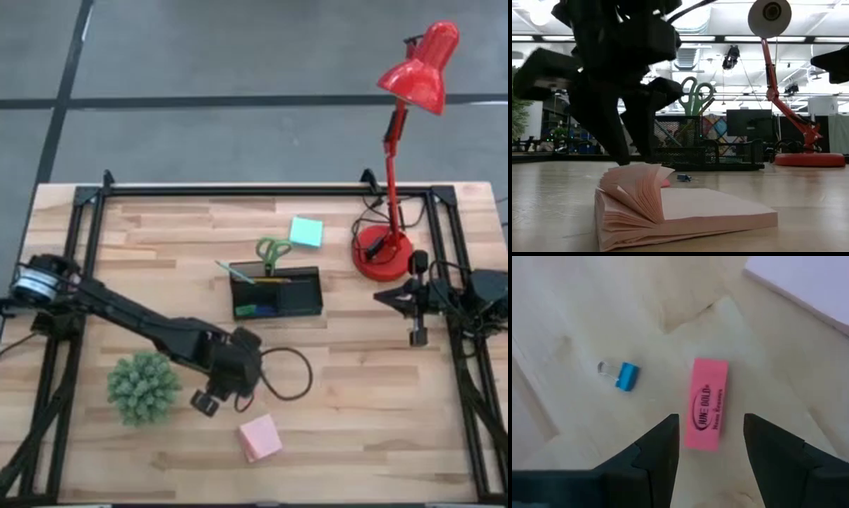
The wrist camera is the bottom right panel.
In the wrist view, the vertical jog that puts the tool tip in line with the blue clip at column 623, row 376 is 1.3 centimetres up.
For alignment with the blue clip at column 623, row 376, the direction of travel is left.
The camera sees the blue clip at column 623, row 376 at a depth of 13.5 centimetres.
Distance from the claw tips to the pink eraser at column 706, row 402 is estimated at 2.5 centimetres.
